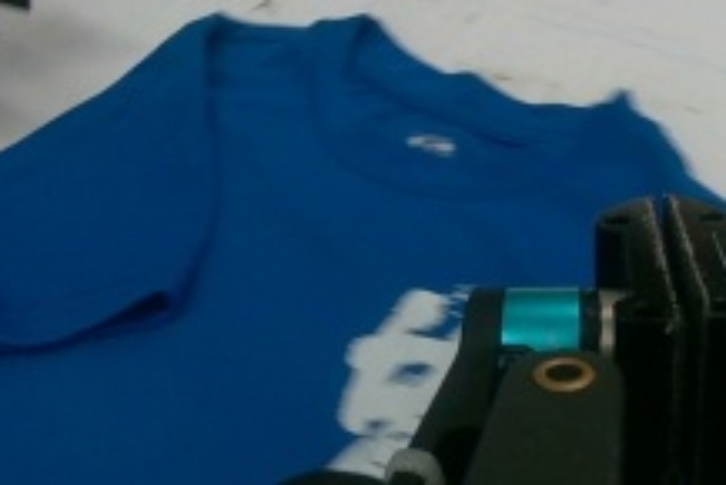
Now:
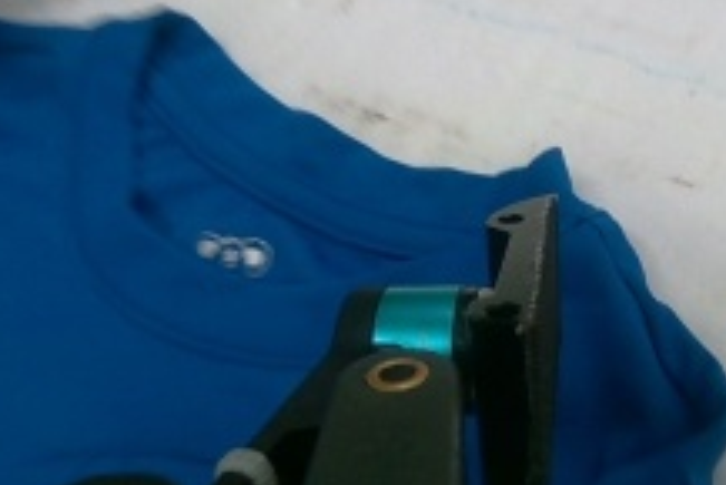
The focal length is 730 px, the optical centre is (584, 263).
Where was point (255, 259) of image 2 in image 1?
[446, 148]
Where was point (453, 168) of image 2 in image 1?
[559, 104]
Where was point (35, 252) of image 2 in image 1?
[295, 149]
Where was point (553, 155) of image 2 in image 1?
[619, 93]
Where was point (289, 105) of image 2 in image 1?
[446, 71]
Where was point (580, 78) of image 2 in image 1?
[628, 59]
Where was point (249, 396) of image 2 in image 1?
[454, 211]
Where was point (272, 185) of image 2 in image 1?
[448, 111]
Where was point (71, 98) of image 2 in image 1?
[300, 67]
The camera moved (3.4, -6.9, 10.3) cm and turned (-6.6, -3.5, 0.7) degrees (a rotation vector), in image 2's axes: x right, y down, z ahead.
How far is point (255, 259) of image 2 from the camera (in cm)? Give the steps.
In image 1: (446, 148)
Lens distortion: small
With the camera's turn undone = (446, 148) rotated by (6.6, 3.5, -0.7) degrees = (487, 63)
Disparity in x = 487 - 255 = 232 px
Pixels from centre = 487 - 584 = -97 px
Depth = (focal length * move right - pixels from centre * move ahead) / disparity = (730 * 3.4 - (-97) * 10.3) / 232 = (2482 - (-999.1)) / 232 = 3481.1 / 232 = 15.0 cm
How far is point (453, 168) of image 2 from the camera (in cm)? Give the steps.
In image 1: (559, 104)
Lens distortion: small
With the camera's turn undone = (559, 104) rotated by (6.6, 3.5, -0.7) degrees = (601, 13)
Disparity in y = 13 - 168 = -155 px
Pixels from centre = 13 - 263 = -250 px
Depth = (focal length * move down - pixels from centre * move ahead) / disparity = (730 * (-6.9) - (-250) * 10.3) / (-155) = (-5037 - (-2575)) / (-155) = -2462 / (-155) = 15.9 cm
